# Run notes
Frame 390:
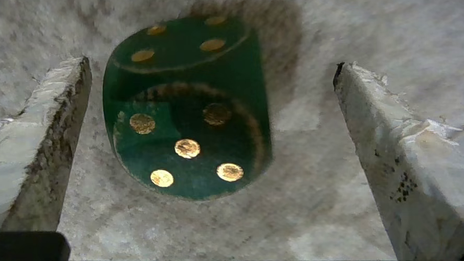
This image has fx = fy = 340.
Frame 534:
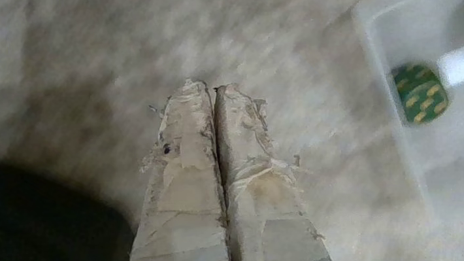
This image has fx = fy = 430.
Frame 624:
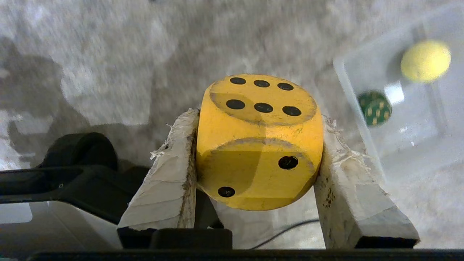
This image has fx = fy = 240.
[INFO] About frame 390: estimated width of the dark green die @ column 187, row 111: 2.0 in
